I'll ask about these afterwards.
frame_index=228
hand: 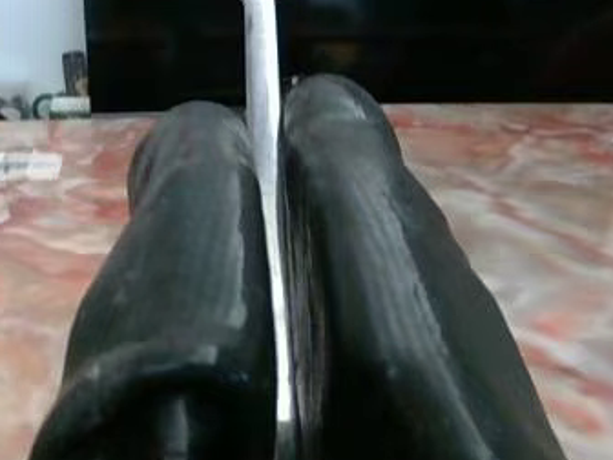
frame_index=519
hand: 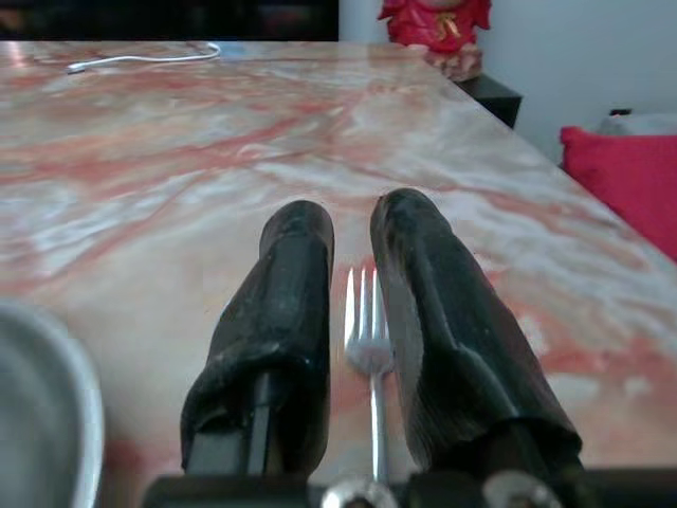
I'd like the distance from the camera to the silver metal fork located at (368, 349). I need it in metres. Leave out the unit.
0.177
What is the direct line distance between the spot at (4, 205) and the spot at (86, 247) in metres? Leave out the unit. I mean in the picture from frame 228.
0.121
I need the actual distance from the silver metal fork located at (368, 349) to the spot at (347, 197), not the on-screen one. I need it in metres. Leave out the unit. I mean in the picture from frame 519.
0.144
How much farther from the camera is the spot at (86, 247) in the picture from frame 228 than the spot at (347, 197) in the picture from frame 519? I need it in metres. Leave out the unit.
0.235
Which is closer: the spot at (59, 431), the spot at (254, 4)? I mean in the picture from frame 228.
spot at (59, 431)
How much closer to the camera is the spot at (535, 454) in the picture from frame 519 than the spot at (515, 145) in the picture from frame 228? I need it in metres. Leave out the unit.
0.726
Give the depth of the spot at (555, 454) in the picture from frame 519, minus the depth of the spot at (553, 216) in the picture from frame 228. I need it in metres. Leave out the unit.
-0.537
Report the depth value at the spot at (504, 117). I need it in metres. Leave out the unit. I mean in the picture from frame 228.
0.903
